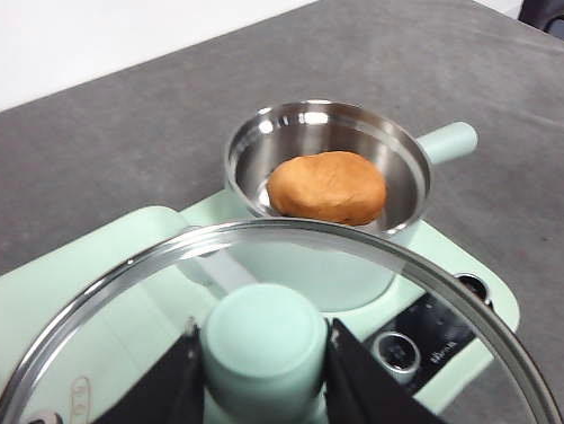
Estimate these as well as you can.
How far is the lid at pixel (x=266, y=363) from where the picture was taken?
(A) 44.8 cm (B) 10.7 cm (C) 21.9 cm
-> (B)
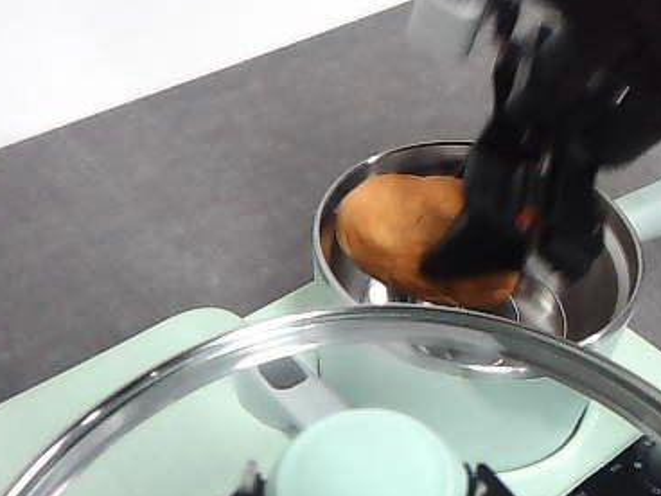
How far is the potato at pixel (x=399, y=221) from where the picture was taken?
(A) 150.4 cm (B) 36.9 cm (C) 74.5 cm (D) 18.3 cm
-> (B)
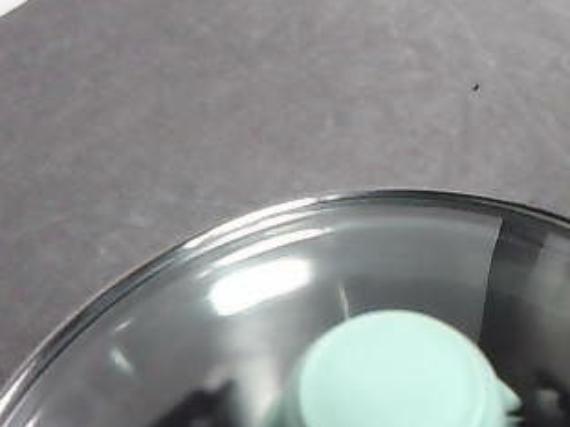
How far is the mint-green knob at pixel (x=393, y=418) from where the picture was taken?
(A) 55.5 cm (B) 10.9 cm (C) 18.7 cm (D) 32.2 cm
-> (B)
